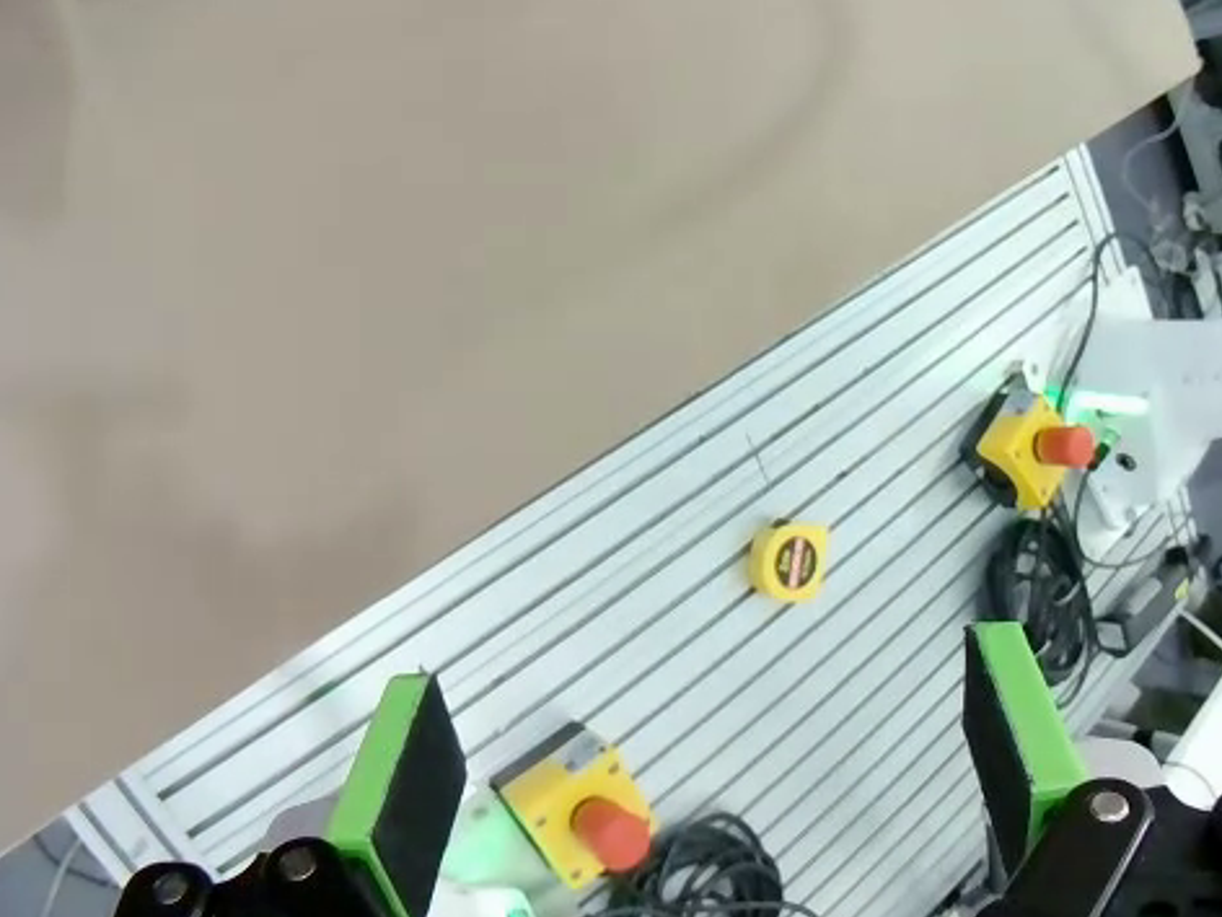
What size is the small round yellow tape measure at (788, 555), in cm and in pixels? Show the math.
Physical size ≈ 5.5 cm
Opposite edges: (784, 599), (791, 524)
Size in pixels = √((791 − 784)² + (599 − 524)²) = 75 px
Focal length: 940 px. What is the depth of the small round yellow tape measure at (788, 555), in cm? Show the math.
Distance = focal length × physical size / size in pixels = 940 × 5.5 / 75 = 68.9 cm
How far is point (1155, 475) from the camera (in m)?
0.854
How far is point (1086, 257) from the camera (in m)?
0.918
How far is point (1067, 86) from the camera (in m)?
0.688
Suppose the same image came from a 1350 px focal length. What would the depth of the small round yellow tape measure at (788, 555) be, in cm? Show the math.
Distance = focal length × physical size / size in pixels = 1350 × 5.5 / 75 = 99.0 cm
